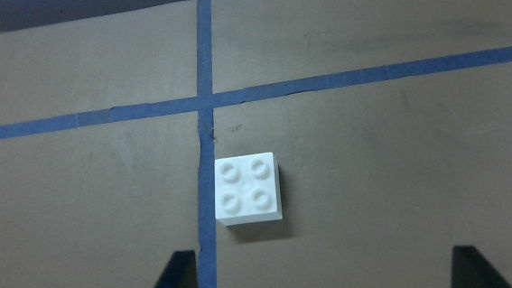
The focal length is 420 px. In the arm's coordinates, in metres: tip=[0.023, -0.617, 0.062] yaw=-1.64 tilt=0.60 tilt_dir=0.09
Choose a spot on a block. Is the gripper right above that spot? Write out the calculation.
Block: pixel (247, 198)
Spot straight below the gripper: (328, 275)
Error right in the picture ≈ -0.038 m
Error up in the picture ≈ 0.036 m
Picture right, in the arm's axes = (cos(yaw), sin(yaw)) = (cos(-1.64), sin(-1.64)) = (-0.069, -0.998)
Picture up, in the arm's axes = (-sin(yaw), cos(yaw)) = (0.998, -0.069)
Move = error right × picture right + error up × picture up = -0.038 × (-0.069, -0.998) + 0.036 × (0.998, -0.069) = (0.039, 0.035) m
New position = tip + move = (0.023, -0.617) + (0.039, 0.035) = (0.062, -0.582) m
Length of the move = √(0.039² + 0.035²) = 0.052 m
Lined up (within 0.02 m)? 0.052 ≥ 0.02, so no
